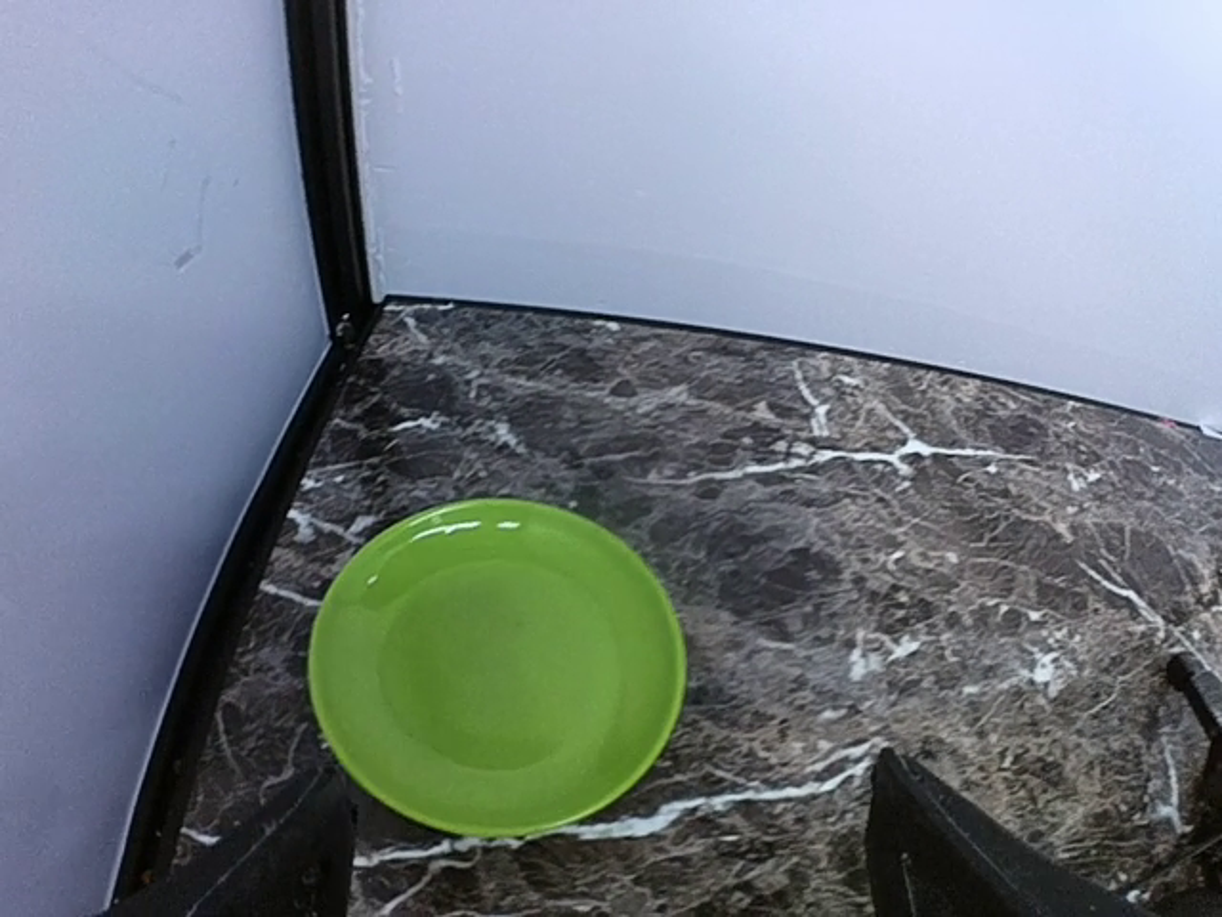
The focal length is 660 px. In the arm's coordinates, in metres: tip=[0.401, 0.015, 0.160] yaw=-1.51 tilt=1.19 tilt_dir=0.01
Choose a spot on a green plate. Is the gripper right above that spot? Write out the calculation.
Green plate: at (499, 663)
Spot straight below the gripper: (559, 902)
Error right in the picture ~ -0.027 m
Error up in the picture ~ 0.096 m
Picture right, in the arm's axes = (cos(yaw), sin(yaw)) = (cos(-1.51), sin(-1.51)) = (0.061, -0.998)
Picture up, in the arm's axes = (-sin(yaw), cos(yaw)) = (0.998, 0.061)
Move = error right * picture right + error up * picture up = -0.027 * (0.061, -0.998) + 0.096 * (0.998, 0.061) = (0.094, 0.033) m
Target = tip + move = (0.401, 0.015) + (0.094, 0.033) = (0.495, 0.048) m
Length of the move = sqrt(0.094**2 + 0.033**2) = 0.100 m
Lined up (within 0.02 m)? 0.100 >= 0.02, so no
